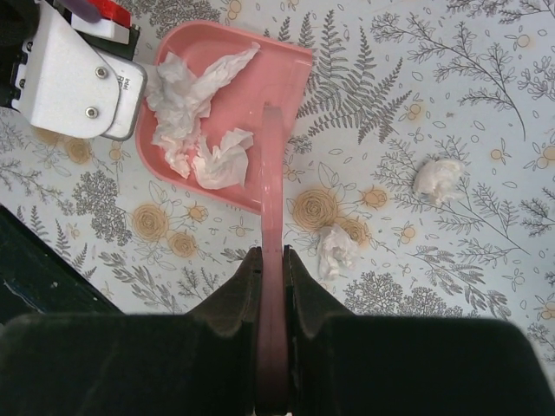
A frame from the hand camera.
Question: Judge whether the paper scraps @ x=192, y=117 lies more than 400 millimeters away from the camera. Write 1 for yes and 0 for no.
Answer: 0

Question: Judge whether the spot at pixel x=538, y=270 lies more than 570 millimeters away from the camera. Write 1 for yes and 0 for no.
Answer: 0

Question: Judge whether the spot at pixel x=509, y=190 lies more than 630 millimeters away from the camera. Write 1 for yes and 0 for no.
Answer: 0

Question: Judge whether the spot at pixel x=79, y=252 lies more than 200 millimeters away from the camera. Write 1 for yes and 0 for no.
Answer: 1

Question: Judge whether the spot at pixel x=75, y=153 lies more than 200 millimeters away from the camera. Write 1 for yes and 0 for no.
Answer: 1

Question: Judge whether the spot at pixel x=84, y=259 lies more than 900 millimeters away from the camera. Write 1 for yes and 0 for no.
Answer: 0

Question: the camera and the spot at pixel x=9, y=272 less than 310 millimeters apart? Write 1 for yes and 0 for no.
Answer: 0

